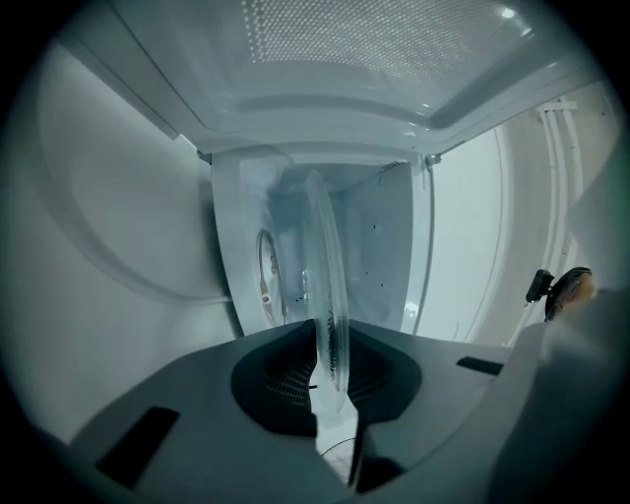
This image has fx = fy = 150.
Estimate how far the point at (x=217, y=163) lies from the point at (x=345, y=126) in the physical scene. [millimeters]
118mm

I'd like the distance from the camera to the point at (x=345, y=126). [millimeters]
97mm

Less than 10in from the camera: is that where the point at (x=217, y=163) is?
yep

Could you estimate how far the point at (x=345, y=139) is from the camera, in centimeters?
11.4cm

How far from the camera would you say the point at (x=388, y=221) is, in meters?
0.188m

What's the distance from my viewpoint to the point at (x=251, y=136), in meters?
0.099m

